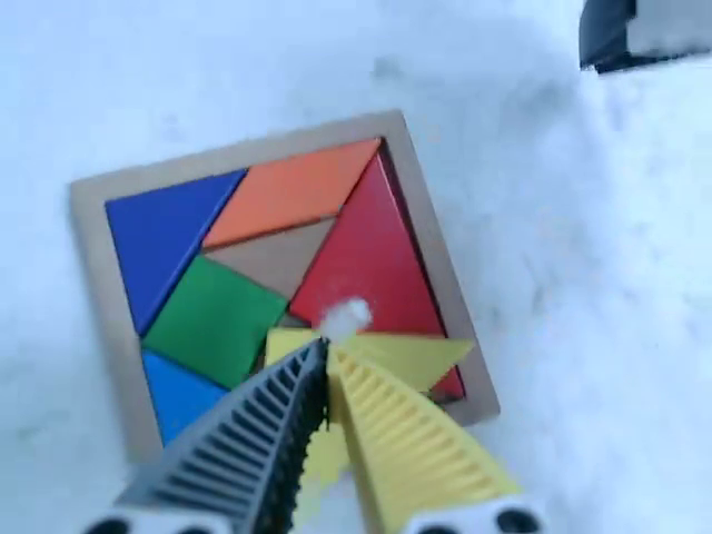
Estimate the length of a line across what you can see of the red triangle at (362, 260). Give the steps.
Physical span ≈ 4.2 cm
Endpoints: (302, 282), (411, 244)
Span in the image = √((411 - 302)² + (282 - 244)²) = 115 px
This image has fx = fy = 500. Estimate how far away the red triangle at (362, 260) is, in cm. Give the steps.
Depth = focal length × physical span / span in the image = 500 × 4.2 / 115 = 18.3 cm
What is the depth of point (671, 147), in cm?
21.0
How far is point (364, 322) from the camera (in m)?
0.174
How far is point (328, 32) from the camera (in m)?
0.202
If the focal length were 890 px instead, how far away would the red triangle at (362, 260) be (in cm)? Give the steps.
Depth = focal length × physical span / span in the image = 890 × 4.2 / 115 = 32.5 cm
